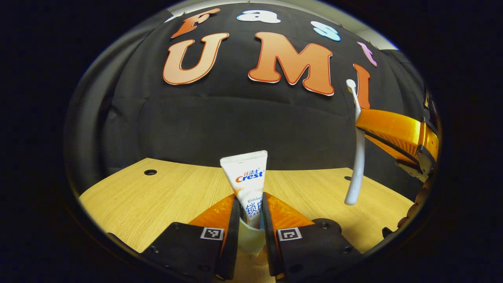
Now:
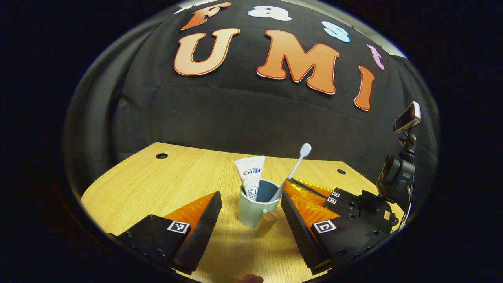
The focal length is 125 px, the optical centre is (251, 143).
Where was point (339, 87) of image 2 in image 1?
[337, 87]
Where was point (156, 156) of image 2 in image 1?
[144, 172]
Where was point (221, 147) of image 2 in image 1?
[215, 161]
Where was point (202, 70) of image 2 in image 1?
[191, 77]
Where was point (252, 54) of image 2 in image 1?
[242, 58]
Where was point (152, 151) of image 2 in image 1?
[141, 167]
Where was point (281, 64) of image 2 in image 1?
[274, 66]
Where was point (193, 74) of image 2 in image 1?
[181, 82]
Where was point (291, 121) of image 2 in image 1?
[290, 128]
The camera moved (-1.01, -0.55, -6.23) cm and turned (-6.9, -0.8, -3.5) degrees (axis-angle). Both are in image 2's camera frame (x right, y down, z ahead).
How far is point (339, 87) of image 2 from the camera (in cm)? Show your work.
In image 1: (337, 87)
Lens distortion: too large to triangulate
Depth: about 49.6 cm
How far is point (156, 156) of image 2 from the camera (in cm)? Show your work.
In image 1: (144, 172)
Lens distortion: too large to triangulate
Depth: about 46.0 cm
